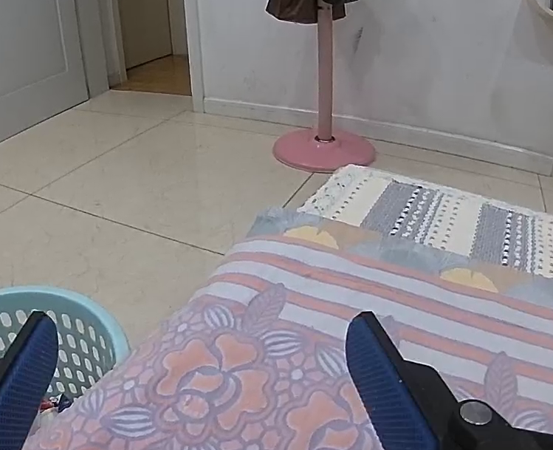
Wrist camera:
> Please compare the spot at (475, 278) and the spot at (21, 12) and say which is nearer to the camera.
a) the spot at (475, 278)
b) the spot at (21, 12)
a
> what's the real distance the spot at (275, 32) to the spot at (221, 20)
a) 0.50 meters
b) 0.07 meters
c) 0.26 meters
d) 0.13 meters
c
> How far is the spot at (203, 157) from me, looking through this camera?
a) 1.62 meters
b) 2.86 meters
a
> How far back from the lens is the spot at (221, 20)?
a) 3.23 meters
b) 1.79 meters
b
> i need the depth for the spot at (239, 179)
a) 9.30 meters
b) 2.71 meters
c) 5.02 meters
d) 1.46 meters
d
